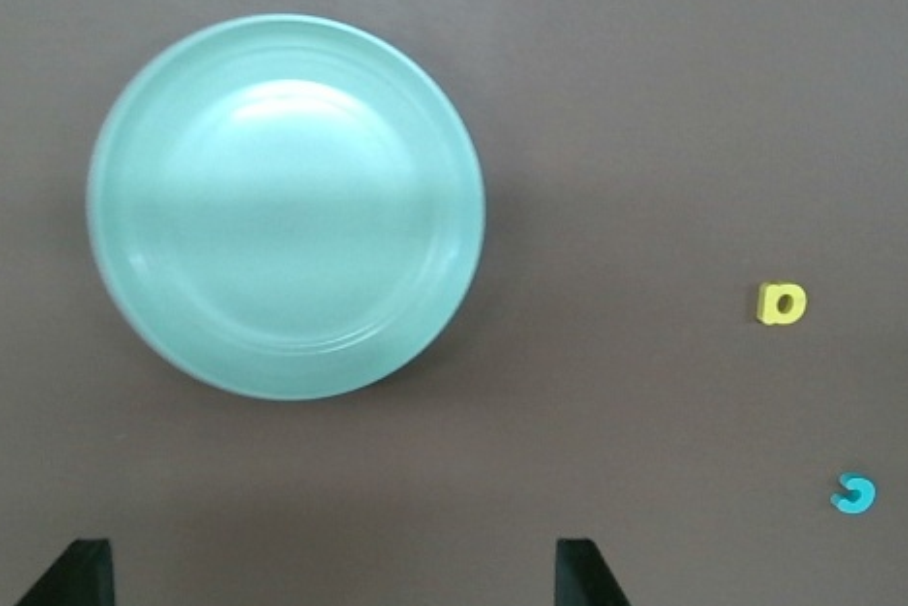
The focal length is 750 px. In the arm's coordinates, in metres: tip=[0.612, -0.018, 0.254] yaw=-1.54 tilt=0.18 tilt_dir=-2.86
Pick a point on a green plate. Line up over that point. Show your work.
Green plate: pixel (285, 206)
Spot straight below the gripper: (343, 267)
Offset right in the picture: about -0.030 m
Offset up in the picture: about 0.034 m
Picture right, in the arm's axes = (cos(yaw), sin(yaw)) = (cos(-1.54), sin(-1.54)) = (0.031, -1.000)
Picture up, in the arm's axes = (-sin(yaw), cos(yaw)) = (1.000, 0.031)
Move = offset right * picture right + offset up * picture up = -0.030 * (0.031, -1.000) + 0.034 * (1.000, 0.031) = (0.033, 0.031) m
New position = tip + move = (0.612, -0.018) + (0.033, 0.031) = (0.645, 0.013) m
Length of the move = sqrt(0.033^2 + 0.031^2) = 0.045 m
Lined up before moving (within 0.02 m)? 0.045 >= 0.02, so no
